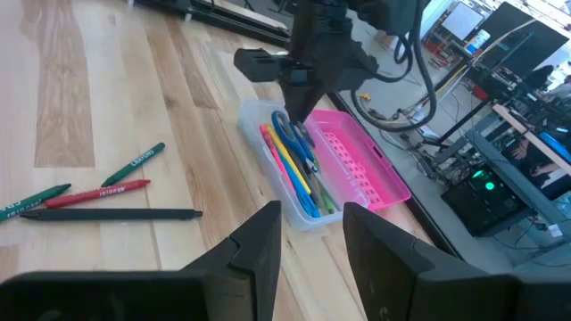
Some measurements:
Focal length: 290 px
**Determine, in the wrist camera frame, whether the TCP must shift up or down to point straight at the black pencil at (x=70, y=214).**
Go down.

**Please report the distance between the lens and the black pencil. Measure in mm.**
Looks like 241mm.

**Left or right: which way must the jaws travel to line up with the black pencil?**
I'd say left.

